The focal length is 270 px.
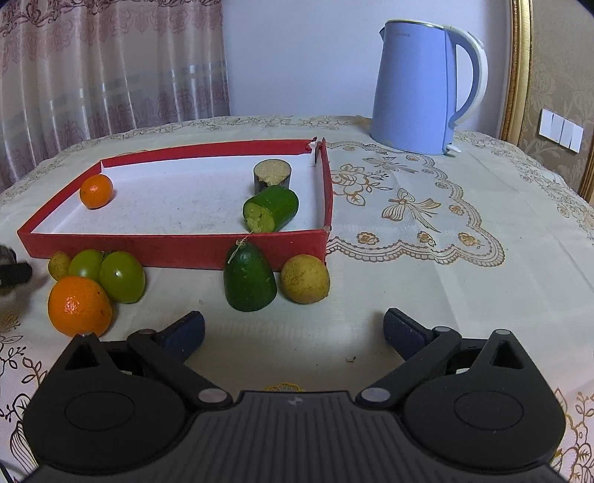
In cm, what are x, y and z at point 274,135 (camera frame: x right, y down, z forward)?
(-3.5, -19.5, 45.5)

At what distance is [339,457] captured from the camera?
3.9cm

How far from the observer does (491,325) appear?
0.141m

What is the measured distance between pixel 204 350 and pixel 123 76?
3.606ft

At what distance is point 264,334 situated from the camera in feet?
0.487

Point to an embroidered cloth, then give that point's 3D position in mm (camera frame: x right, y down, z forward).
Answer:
(427, 208), at (134, -39, 255)

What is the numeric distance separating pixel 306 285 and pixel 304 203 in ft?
0.397

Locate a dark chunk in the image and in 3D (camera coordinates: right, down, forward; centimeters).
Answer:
[272,175], at (-2.0, -6.4, 24.1)

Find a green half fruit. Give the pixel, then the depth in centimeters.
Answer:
[250, 282], 15.0 centimeters

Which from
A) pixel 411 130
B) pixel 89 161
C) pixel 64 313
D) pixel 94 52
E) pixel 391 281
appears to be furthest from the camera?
pixel 94 52

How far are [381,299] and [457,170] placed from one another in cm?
29.8

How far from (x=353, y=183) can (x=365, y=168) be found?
0.184 ft

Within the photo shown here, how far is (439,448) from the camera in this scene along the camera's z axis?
36mm

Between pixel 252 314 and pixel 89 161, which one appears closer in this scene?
pixel 252 314

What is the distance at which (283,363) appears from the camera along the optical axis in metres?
0.133

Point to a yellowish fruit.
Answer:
(305, 279)

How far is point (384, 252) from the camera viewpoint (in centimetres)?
20.4

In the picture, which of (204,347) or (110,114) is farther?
(110,114)

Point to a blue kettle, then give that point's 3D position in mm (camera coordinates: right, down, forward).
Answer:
(420,89), at (195, -244, 349)

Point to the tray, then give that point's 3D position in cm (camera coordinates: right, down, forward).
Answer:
(178, 249), at (-7.6, 0.1, 17.3)

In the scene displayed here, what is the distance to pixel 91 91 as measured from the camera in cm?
69.3

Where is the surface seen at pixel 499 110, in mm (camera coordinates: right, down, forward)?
(674, -449, 642)

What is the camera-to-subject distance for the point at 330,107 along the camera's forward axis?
1.037 metres
